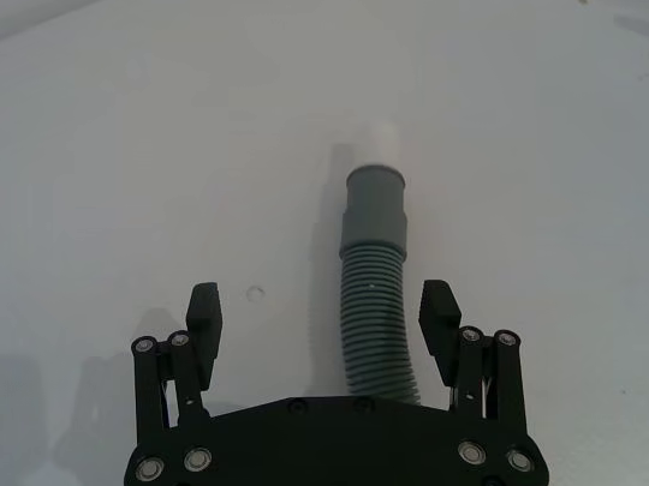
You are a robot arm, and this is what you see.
Of pixel [438, 466] and pixel [601, 87], the one with the larger depth is pixel [601, 87].
The camera sees pixel [387, 54] at a depth of 25.3 centimeters.
The camera is separated from pixel [529, 337] by 18.9 centimeters.
The image puts pixel [126, 36] at a depth of 25.2 centimeters.
The distance from pixel [17, 150] to pixel [529, 337] is 24.2 centimeters.
